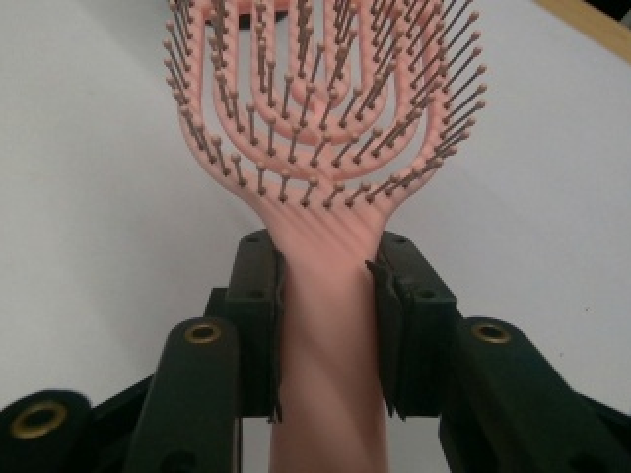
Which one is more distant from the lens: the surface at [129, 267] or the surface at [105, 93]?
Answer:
the surface at [105, 93]
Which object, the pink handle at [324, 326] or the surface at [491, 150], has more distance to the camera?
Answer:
the surface at [491, 150]
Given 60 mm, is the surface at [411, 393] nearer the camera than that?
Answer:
no
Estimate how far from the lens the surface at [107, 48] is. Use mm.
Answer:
220 mm
